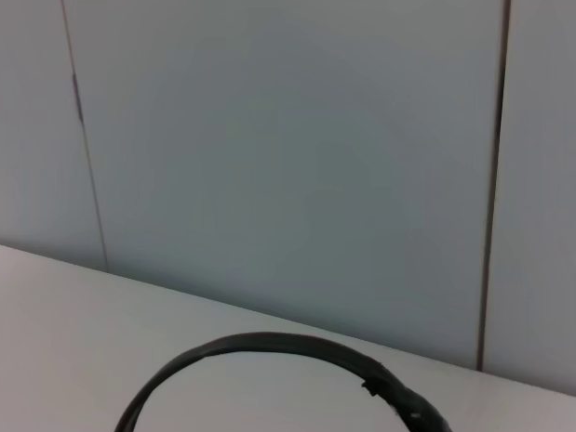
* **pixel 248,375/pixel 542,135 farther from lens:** pixel 248,375
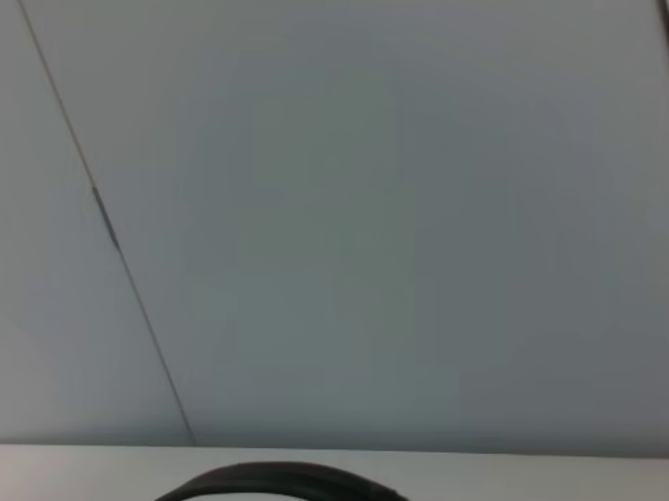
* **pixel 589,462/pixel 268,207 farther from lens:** pixel 268,207
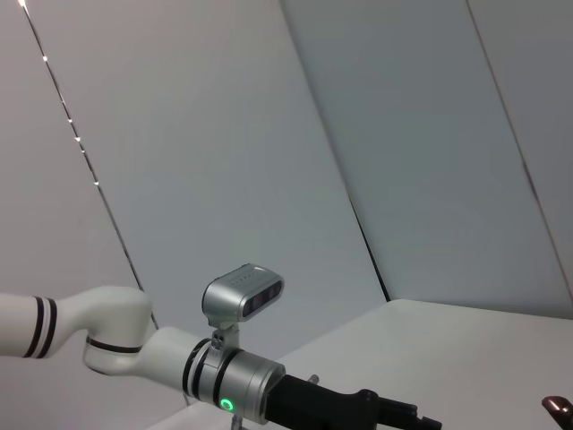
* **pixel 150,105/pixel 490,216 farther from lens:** pixel 150,105
